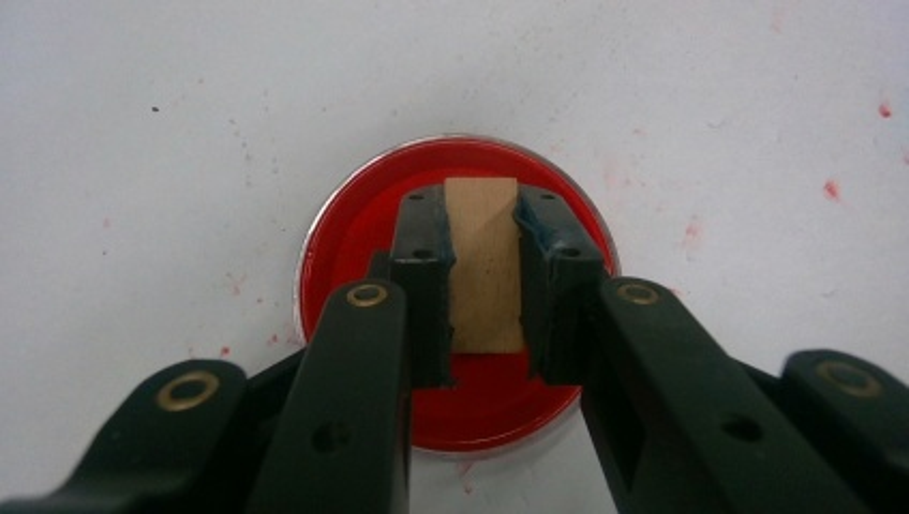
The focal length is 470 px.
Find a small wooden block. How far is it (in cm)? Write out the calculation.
Pixel: (481, 198)
Endpoints: (480, 177), (485, 351)
Apparent size = sqrt((485 - 480)**2 + (351 - 177)**2) = 174 px
Actual size ~ 3.8 cm
Depth = focal length * actual size / apparent size = 470 * 3.8 / 174 = 10.3 cm
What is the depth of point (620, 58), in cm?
13.6
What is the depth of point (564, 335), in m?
0.085
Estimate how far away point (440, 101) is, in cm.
13.5
